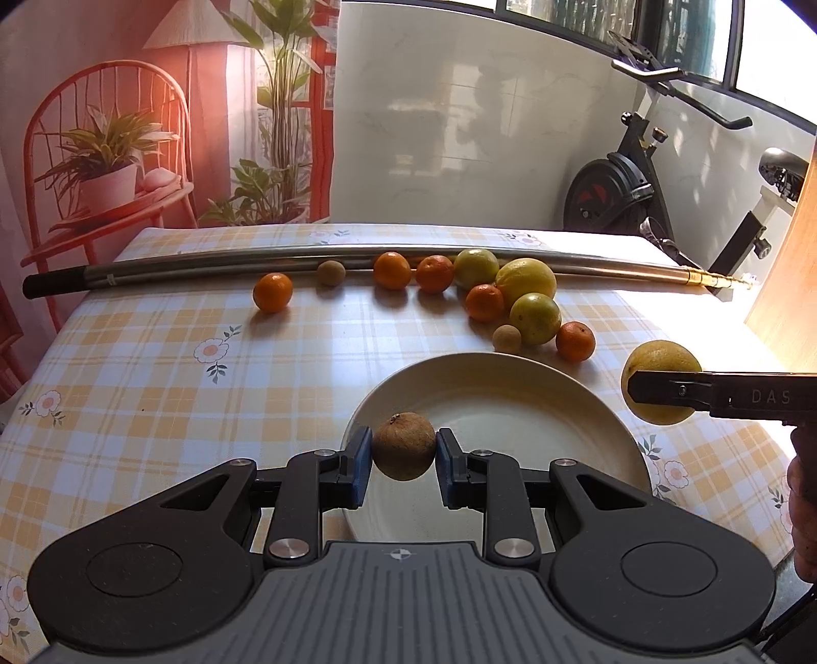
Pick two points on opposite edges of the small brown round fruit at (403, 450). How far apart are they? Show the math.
Real span ~ 2.6 cm
Endpoints: (403, 412), (403, 480)
Span in pixels = 480 - 412 = 68 px
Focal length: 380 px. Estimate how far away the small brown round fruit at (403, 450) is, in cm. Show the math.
Depth = focal length * real span / span in pixels = 380 * 2.6 / 68 = 14.5 cm
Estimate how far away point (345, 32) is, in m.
0.98
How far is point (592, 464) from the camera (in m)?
0.24
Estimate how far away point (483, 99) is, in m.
1.22
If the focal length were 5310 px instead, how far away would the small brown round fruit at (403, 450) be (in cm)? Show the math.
Depth = focal length * real span / span in pixels = 5310 * 2.6 / 68 = 203.0 cm
